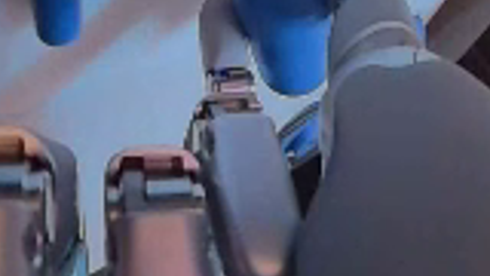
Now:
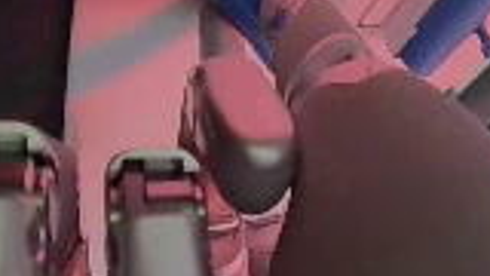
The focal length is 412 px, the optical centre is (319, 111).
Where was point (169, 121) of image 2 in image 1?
[101, 112]
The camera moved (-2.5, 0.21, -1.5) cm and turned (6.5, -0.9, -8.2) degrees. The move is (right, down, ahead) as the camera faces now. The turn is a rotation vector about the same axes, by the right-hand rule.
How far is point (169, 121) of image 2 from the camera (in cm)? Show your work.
In image 1: (101, 112)
Lens distortion: too large to triangulate
Depth by eye ~ 18.5 cm
